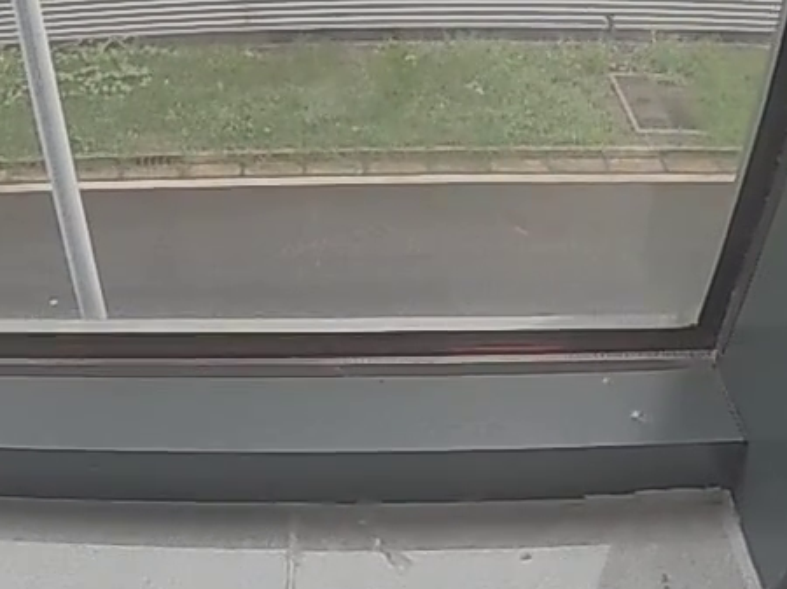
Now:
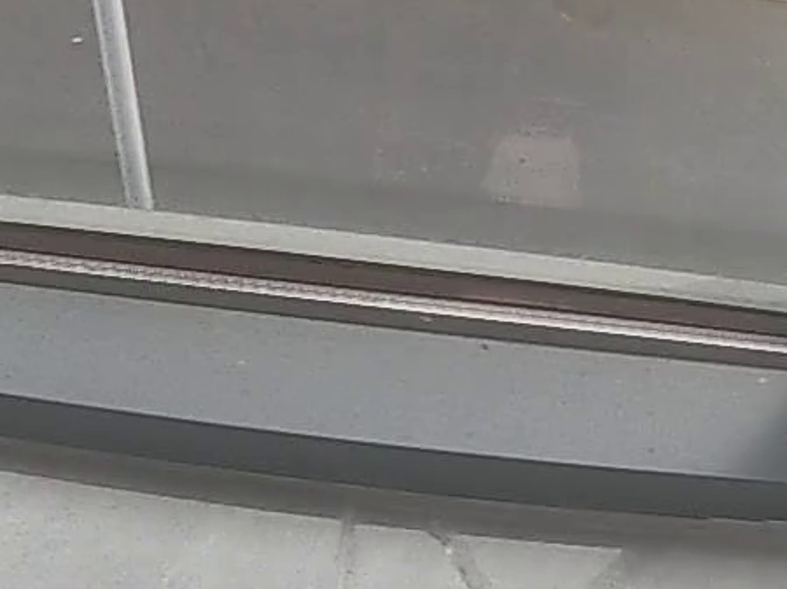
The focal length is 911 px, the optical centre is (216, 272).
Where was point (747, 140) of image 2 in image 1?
[527, 185]
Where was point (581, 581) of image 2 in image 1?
[488, 551]
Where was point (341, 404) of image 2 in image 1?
[273, 428]
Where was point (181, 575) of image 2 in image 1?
[163, 578]
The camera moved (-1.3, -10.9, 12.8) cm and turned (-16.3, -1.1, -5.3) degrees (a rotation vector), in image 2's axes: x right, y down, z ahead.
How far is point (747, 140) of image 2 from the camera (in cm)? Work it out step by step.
Match in image 1: (527, 185)
Lens distortion: too large to triangulate
Depth ~ 30.4 cm
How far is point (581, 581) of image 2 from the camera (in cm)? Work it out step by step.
Match in image 1: (488, 551)
Lens distortion: too large to triangulate
Depth ~ 37.4 cm
